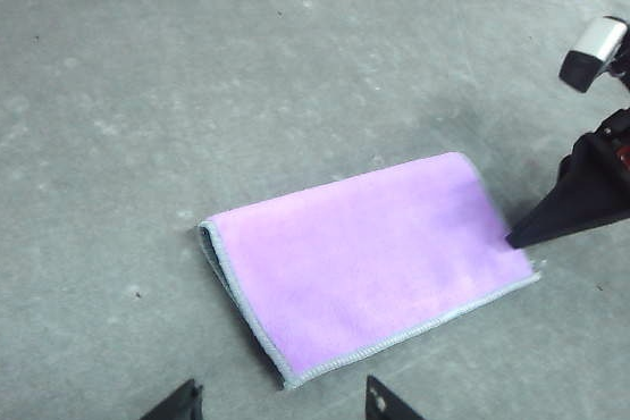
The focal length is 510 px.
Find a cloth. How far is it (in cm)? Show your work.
Location: (341, 269)
Endpoints: (334, 183), (404, 340)
Size in pixels = sqrt((404 - 334)^2 + (340 - 183)^2) = 172 px
Actual size: about 12.7 cm
Depth = focal length * actual size / size in pixels = 510 * 12.7 / 172 = 37.7 cm
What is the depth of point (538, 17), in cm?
65.2
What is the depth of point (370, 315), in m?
0.338
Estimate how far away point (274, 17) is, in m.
0.506
